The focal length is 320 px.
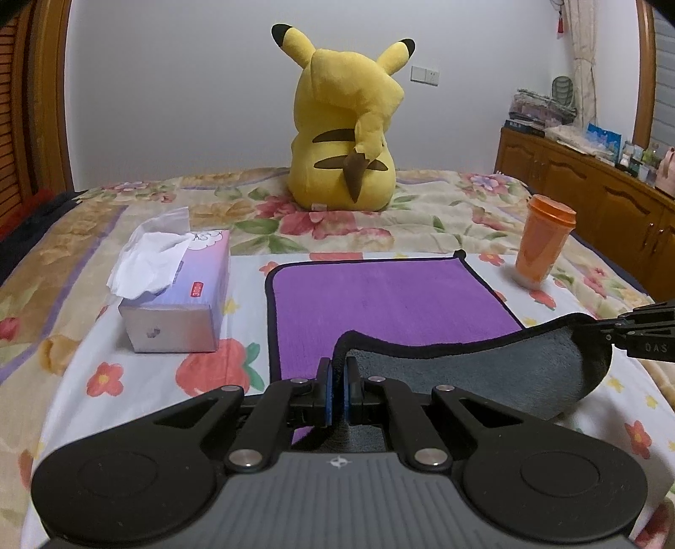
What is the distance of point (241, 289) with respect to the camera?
35.4 cm

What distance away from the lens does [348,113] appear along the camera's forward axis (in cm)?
53.4

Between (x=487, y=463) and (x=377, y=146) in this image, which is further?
(x=377, y=146)

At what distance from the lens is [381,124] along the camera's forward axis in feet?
1.750

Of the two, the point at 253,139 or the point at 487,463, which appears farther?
the point at 253,139

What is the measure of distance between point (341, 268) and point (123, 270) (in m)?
0.261

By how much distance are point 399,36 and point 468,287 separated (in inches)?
60.45

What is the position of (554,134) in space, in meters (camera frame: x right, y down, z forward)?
(1.125, -0.829, 1.213)

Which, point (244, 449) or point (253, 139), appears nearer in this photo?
point (244, 449)

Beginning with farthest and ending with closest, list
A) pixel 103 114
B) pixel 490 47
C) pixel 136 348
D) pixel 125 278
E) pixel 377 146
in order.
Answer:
pixel 490 47 > pixel 103 114 > pixel 377 146 > pixel 136 348 > pixel 125 278

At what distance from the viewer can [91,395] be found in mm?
196

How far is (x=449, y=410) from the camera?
0.078 meters

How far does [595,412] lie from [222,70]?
5.552 ft

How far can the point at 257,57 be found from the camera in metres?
1.136

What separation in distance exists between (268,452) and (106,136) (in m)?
1.806

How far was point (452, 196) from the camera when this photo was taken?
2.611ft

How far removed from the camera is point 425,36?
1201mm

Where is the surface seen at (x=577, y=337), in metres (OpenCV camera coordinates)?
(0.205, 0.039, 0.214)

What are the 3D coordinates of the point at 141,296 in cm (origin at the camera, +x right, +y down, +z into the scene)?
(-17.1, 0.3, 23.1)

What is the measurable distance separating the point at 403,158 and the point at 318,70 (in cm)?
125.1

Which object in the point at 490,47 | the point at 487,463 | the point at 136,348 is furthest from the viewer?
the point at 490,47

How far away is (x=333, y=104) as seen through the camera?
0.522 metres

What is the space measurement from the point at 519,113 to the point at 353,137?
61.89 inches
